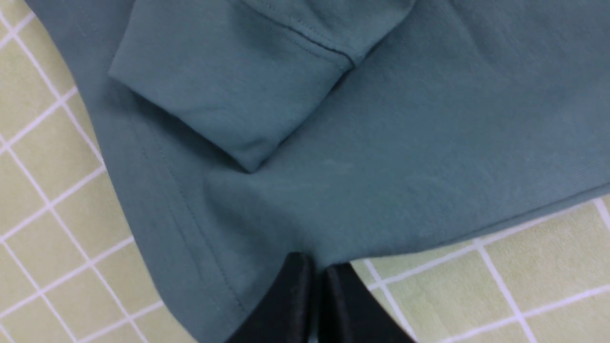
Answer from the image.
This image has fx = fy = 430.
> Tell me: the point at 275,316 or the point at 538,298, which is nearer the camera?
Of the point at 538,298 and the point at 275,316, the one nearer the lens is the point at 275,316.
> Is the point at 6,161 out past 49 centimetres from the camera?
No
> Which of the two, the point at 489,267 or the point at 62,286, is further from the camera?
Of the two, the point at 489,267 and the point at 62,286, the farther is the point at 62,286.
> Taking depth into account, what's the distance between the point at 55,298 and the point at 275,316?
The point at 275,316 lies at a distance from the point at 55,298 of about 24 centimetres.
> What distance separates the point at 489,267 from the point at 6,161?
Straight-line distance, the point at 489,267 to the point at 6,161: 26 centimetres.
